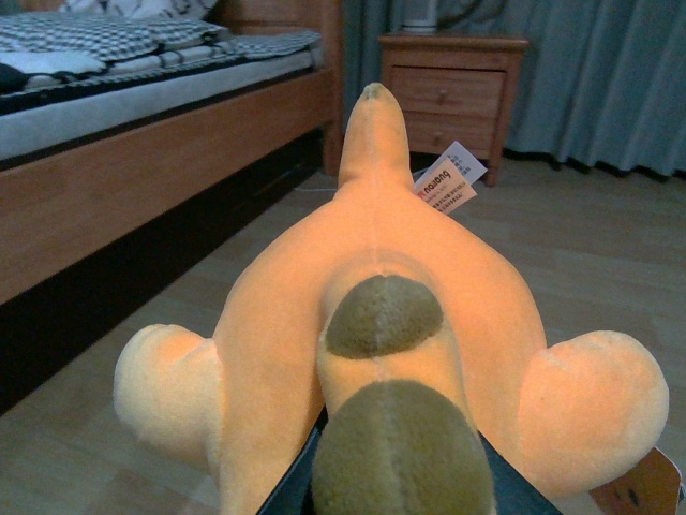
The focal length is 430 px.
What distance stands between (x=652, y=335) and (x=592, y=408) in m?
0.99

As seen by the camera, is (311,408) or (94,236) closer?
(311,408)

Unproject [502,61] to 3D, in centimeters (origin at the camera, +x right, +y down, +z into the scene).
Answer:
(57.2, -71.9, 152.2)

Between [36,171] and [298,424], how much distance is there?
0.74 m

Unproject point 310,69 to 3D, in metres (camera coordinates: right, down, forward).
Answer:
(-0.108, -0.636, 1.403)

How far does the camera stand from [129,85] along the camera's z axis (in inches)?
31.66

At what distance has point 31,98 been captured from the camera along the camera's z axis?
2.171 feet

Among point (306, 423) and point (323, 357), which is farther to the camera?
point (306, 423)

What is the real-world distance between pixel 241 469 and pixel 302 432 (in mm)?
20

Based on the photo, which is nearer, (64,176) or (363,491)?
(363,491)

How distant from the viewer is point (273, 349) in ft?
0.39

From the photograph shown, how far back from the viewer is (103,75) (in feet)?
2.57

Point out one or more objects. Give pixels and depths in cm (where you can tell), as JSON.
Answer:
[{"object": "plush toy", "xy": [375, 279], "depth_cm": 7.6}, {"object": "white tag", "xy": [448, 177]}, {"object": "wooden floor", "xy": [599, 246]}]

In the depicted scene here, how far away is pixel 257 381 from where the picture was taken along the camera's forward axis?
11.7cm

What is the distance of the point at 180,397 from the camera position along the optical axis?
0.13 m

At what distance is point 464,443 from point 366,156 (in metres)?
0.14

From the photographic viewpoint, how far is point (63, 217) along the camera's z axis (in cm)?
69.8

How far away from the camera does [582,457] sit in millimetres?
116
